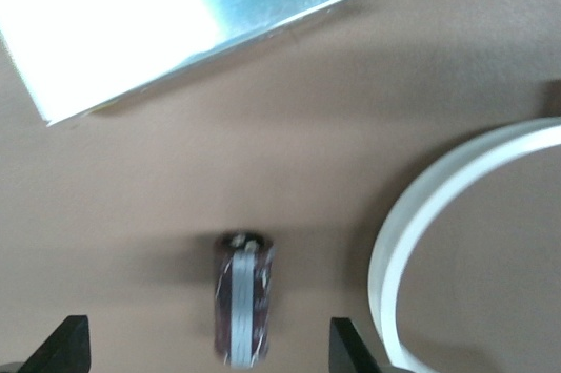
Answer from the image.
Estimate the physical length of the electrolytic capacitor from the picture. A rough figure will do. Say it as you would aloud.
Seven centimetres.
Is the electrolytic capacitor more than 5 centimetres in width? True or false?
False.
Estimate depth: the silver plate. A rough figure will do. Say it as you would aloud.
Fifteen centimetres.
